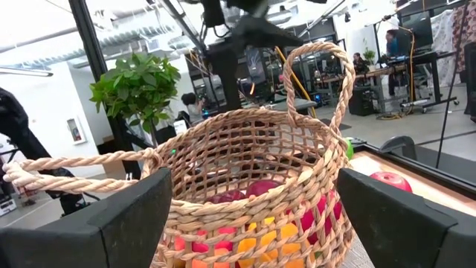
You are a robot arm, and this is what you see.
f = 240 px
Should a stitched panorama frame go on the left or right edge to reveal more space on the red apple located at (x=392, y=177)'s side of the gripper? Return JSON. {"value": "right"}
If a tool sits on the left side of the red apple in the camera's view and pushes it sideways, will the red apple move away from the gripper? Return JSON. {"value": "yes"}
